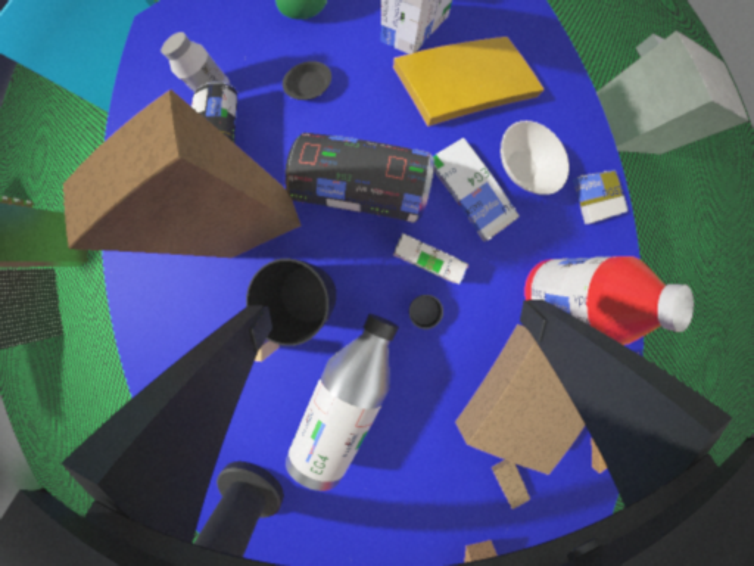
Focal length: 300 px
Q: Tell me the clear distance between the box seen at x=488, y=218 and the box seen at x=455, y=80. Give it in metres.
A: 0.029 m
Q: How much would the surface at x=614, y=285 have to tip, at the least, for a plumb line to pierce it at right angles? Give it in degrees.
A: 59 degrees
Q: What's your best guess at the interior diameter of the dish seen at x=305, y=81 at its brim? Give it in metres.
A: 0.048 m
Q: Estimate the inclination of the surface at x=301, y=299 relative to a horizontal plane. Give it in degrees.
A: 0 degrees
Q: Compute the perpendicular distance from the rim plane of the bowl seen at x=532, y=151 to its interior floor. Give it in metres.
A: 0.034 m
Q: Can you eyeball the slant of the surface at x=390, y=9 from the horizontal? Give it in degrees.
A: 90 degrees
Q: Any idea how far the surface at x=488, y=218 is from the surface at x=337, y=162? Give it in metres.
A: 0.157 m
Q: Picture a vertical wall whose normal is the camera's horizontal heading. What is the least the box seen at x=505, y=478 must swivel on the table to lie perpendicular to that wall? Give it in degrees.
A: 26 degrees
